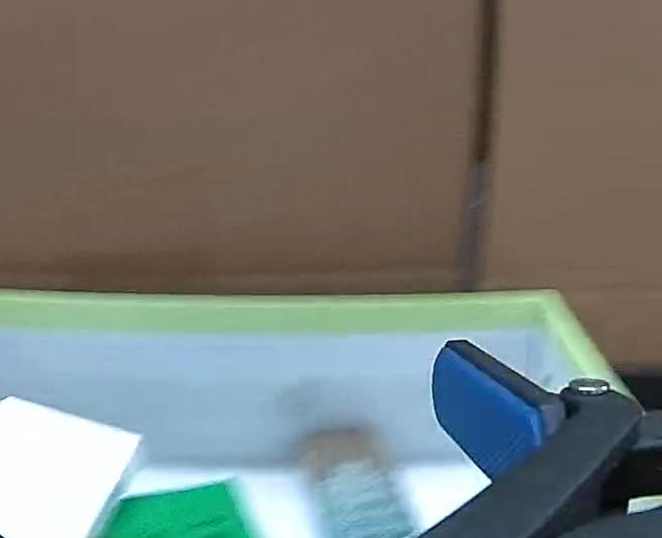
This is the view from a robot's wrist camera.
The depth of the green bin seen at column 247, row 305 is thirty-four centimetres.
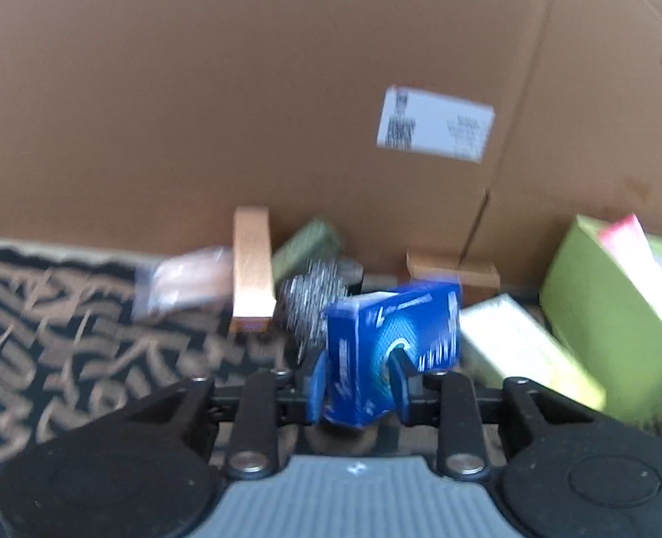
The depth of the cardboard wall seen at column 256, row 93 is twenty-two centimetres.
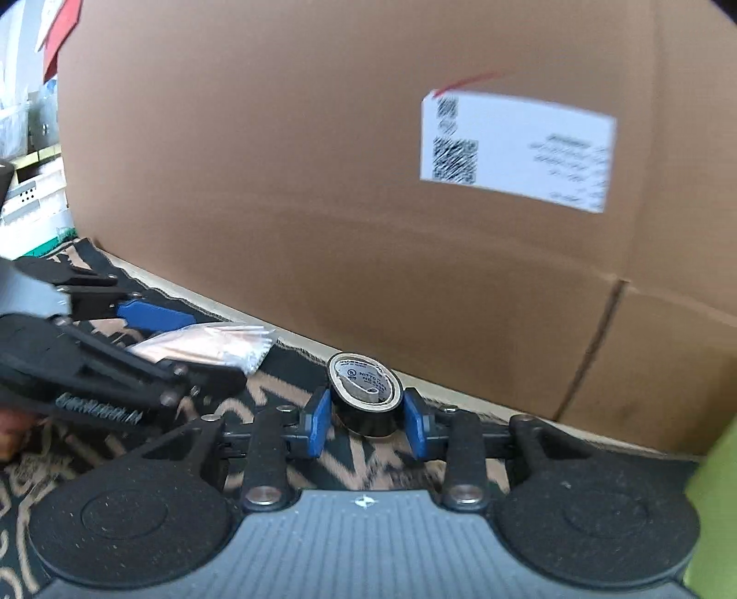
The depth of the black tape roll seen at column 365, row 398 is thirteen centimetres.
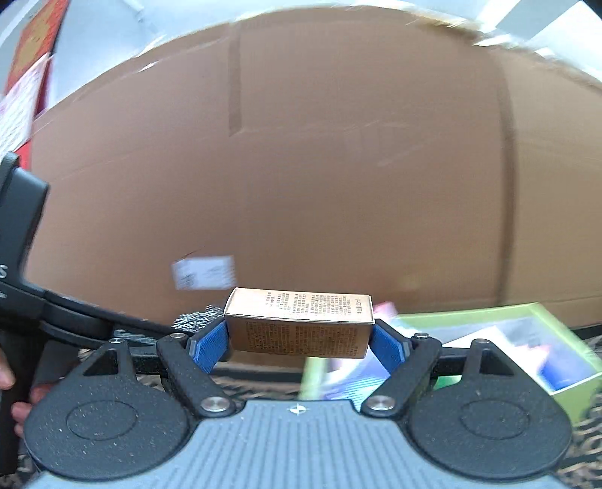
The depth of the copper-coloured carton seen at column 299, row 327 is twelve centimetres.
